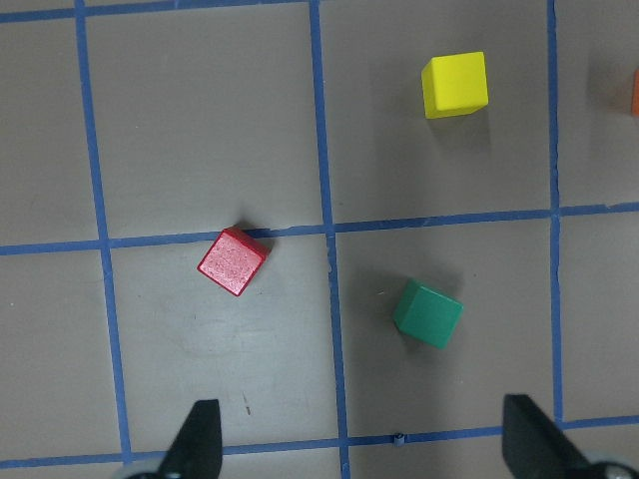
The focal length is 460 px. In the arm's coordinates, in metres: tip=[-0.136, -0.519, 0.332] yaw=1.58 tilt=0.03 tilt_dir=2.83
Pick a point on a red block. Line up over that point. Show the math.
Red block: pixel (236, 256)
Where the gripper would land: (331, 270)
Gap right in the image ≈ -0.092 m
Gap up in the image ≈ 0.021 m
Image right, in the arm's axes = (cos(yaw), sin(yaw)) = (cos(1.58), sin(1.58)) = (-0.009, 1.000)
Image up, in the arm's axes = (-sin(yaw), cos(yaw)) = (-1.000, -0.009)
Move = gap right · image right + gap up · image up = -0.092 · (-0.009, 1.000) + 0.021 · (-1.000, -0.009) = (-0.020, -0.092) m
Goal = tip + move = (-0.136, -0.519) + (-0.020, -0.092) = (-0.156, -0.611) m
Distance to move = √((-0.020)² + (-0.092)²) = 0.094 m
Lined up already (within 0.02 m)? 0.094 ≥ 0.02, so no
